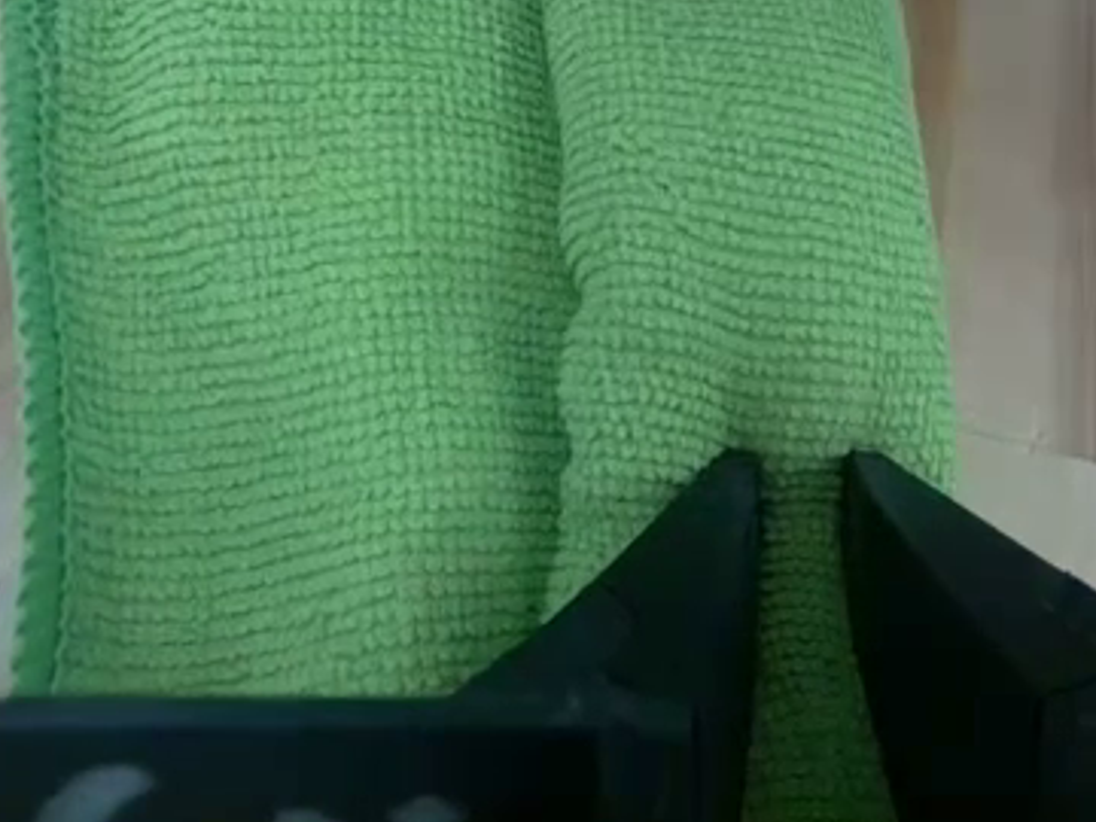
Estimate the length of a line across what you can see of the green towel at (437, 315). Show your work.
Actual size ≈ 9.8 cm
Edges: (22, 315), (942, 315)
Apparent size = 942 - 22 = 920 px
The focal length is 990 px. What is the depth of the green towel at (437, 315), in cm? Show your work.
Depth = focal length · actual size / apparent size = 990 · 9.8 / 920 = 10.5 cm
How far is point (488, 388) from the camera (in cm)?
10.7
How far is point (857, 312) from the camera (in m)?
0.109
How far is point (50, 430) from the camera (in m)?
0.099
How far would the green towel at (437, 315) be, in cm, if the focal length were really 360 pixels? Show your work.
Depth = focal length · actual size / apparent size = 360 · 9.8 / 920 = 3.8 cm
